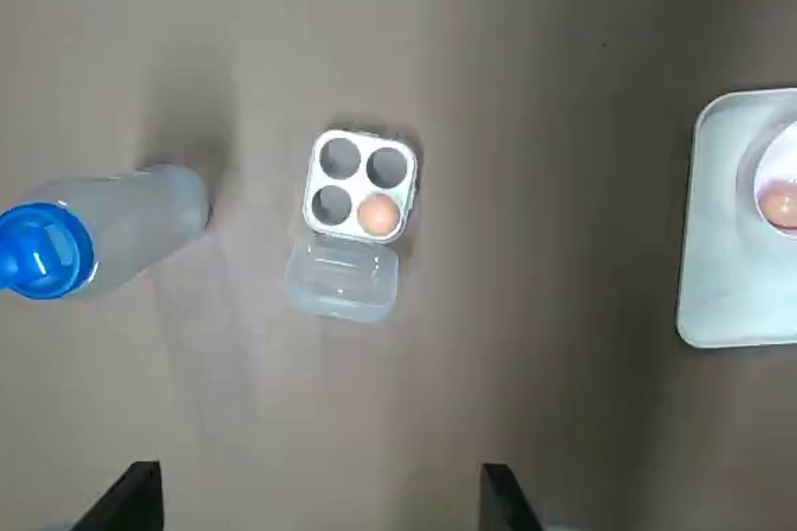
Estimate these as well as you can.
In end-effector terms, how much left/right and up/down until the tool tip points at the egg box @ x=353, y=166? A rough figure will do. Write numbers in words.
right by zero centimetres / up by thirteen centimetres

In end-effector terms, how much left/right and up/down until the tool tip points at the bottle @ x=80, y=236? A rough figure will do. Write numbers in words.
left by eighteen centimetres / up by six centimetres

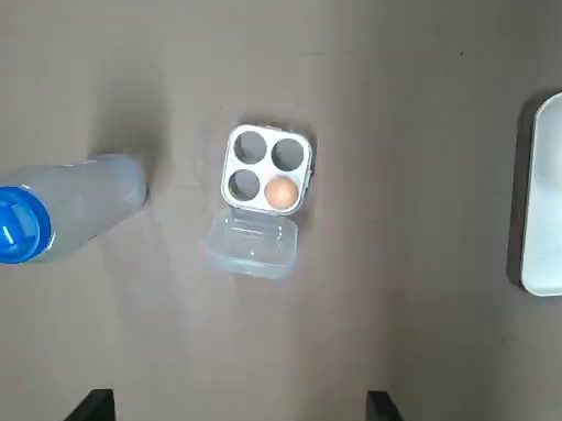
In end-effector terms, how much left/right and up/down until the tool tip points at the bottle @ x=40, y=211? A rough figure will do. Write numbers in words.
left by eighteen centimetres / up by six centimetres

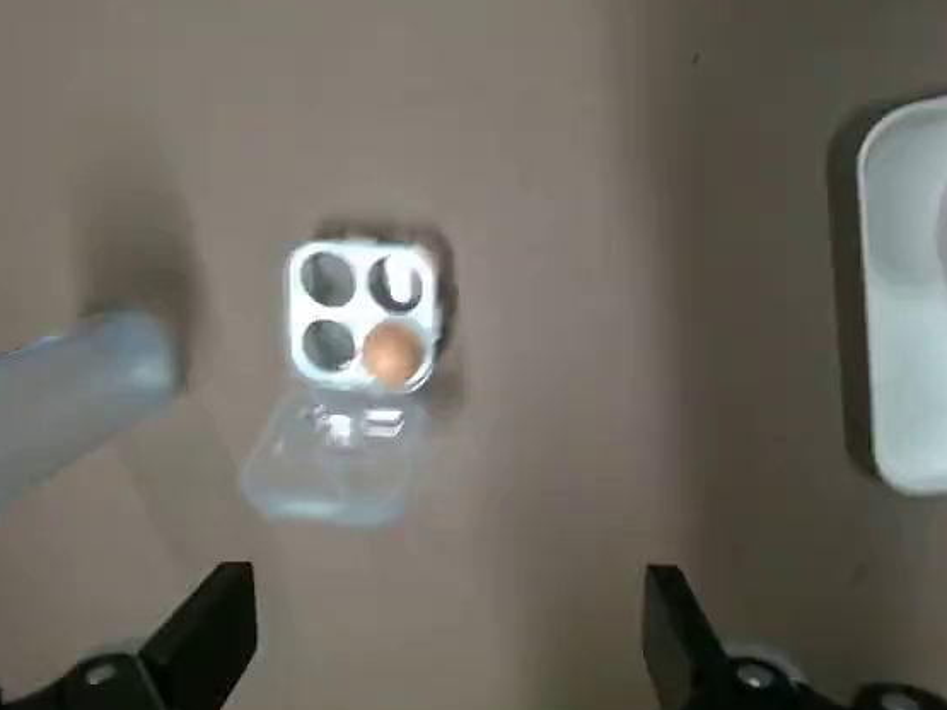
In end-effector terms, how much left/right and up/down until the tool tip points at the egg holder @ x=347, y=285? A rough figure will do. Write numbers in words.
left by ten centimetres / up by six centimetres

